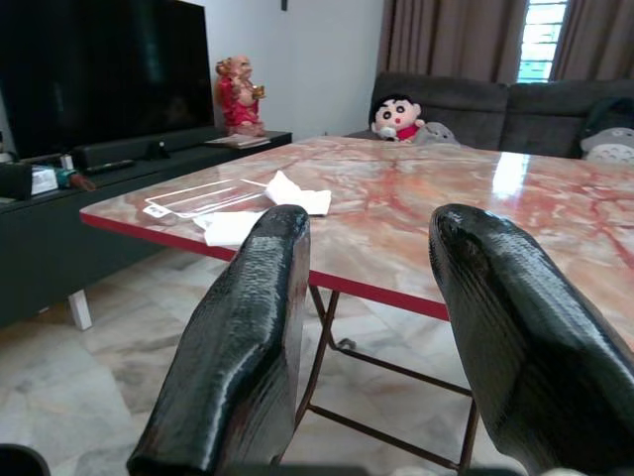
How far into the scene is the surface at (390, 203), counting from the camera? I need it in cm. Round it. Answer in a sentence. The camera is separated from the surface at (390, 203) by 65 cm.
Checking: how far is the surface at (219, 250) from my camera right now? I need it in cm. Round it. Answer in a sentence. The distance from the camera to the surface at (219, 250) is 49 cm.
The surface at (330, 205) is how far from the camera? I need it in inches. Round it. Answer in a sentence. The distance between the lens and the surface at (330, 205) is 25 in.
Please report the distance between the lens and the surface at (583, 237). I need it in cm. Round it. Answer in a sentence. Looking through the camera, the surface at (583, 237) is about 54 cm away.
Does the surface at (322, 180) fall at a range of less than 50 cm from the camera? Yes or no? No.
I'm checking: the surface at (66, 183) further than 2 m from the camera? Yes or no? No.
